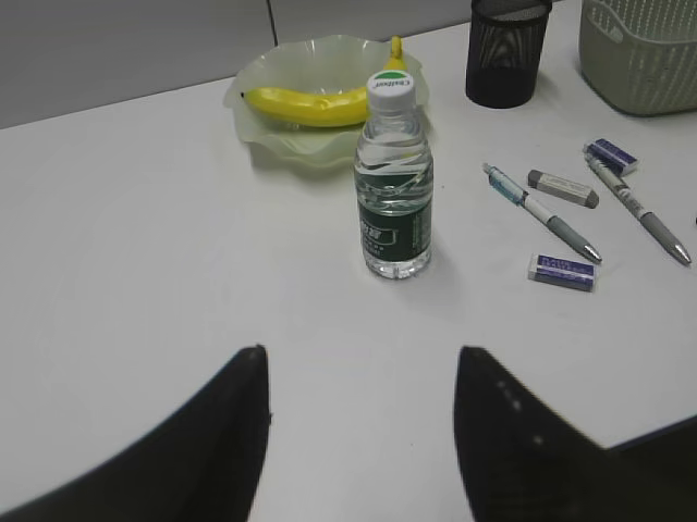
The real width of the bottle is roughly 2.1 in.
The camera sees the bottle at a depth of 14.1 in.
